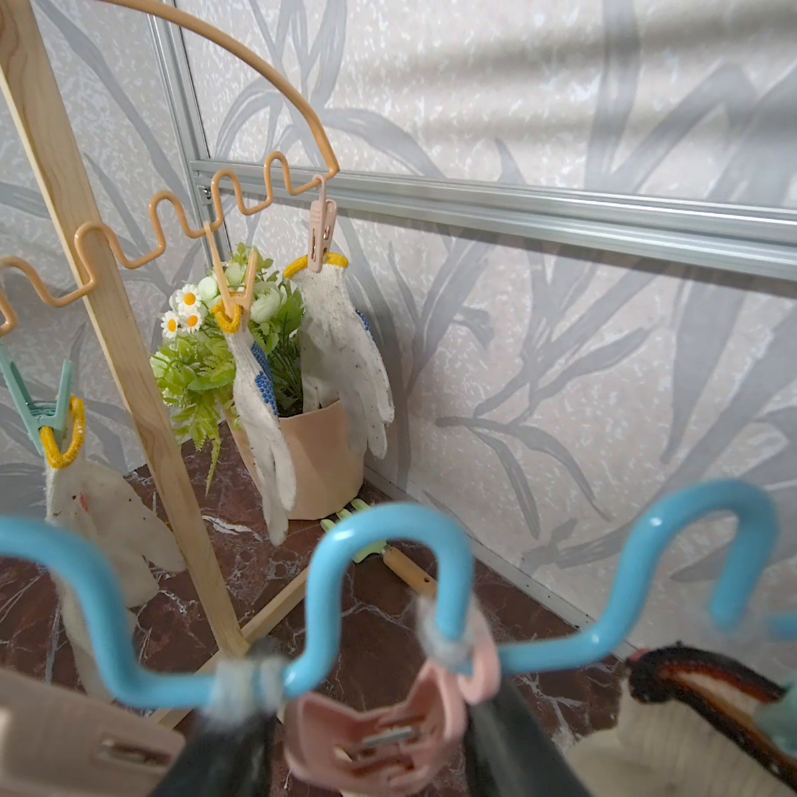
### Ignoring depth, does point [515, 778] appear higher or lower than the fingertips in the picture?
lower

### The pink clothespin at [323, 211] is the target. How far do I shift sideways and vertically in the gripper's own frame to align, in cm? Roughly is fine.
left 4 cm and up 5 cm

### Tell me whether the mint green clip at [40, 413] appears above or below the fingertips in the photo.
above

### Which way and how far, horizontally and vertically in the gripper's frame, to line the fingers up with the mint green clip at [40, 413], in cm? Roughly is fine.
left 19 cm and down 4 cm

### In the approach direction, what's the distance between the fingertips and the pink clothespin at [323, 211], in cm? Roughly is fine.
around 35 cm

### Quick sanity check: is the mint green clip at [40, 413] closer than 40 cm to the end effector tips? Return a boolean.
true

